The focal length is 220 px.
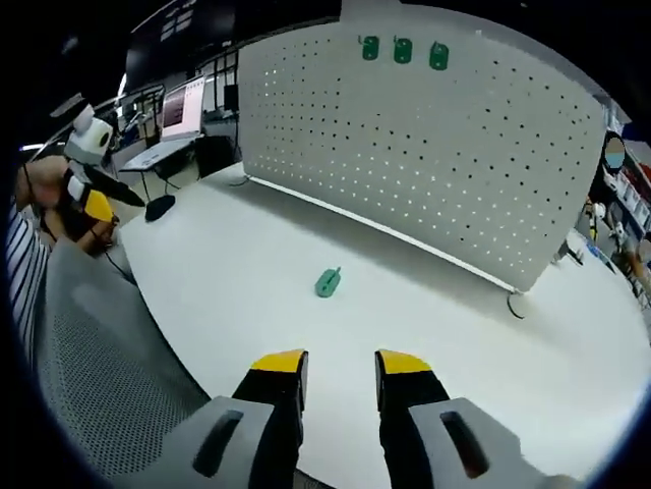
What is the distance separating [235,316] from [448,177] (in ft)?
1.14

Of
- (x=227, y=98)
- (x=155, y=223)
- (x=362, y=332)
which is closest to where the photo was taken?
(x=362, y=332)

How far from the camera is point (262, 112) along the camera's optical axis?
38.5 cm

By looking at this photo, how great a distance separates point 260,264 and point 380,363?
25.7 cm

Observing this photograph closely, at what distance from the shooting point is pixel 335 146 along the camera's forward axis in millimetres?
349

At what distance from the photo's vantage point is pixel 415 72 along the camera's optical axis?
0.681 ft

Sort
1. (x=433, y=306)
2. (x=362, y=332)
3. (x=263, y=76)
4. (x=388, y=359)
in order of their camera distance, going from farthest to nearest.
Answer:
(x=263, y=76) → (x=433, y=306) → (x=362, y=332) → (x=388, y=359)

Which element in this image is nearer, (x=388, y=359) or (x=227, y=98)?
(x=388, y=359)

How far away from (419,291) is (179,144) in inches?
32.91

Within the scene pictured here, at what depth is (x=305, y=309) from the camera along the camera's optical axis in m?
0.26

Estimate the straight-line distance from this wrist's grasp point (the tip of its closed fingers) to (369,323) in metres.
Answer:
0.13

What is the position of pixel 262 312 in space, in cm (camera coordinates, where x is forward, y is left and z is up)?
(24.7, 9.3, -7.6)

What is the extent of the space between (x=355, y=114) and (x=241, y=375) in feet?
1.27

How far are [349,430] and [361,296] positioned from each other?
16.9cm

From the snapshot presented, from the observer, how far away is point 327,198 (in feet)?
1.40

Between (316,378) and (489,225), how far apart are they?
316 mm

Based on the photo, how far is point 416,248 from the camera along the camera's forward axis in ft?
1.20

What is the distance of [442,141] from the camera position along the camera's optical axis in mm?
249

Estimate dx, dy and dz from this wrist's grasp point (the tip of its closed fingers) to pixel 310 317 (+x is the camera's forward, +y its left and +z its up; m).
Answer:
(0.122, 0.045, -0.025)

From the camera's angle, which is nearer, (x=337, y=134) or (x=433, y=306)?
(x=433, y=306)

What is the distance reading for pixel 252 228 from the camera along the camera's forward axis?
1.215ft

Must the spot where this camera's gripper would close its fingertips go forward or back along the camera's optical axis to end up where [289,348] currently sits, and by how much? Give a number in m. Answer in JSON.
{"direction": "forward", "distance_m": 0.087}

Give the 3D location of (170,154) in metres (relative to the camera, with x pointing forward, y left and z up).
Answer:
(0.469, 0.525, 0.300)

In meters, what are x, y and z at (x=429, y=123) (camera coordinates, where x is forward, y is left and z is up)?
(0.245, -0.128, 0.177)

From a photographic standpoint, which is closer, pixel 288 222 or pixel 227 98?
pixel 288 222

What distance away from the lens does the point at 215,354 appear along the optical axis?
0.639 feet

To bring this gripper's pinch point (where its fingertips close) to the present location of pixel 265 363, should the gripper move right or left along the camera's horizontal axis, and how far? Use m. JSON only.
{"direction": "left", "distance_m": 0.042}
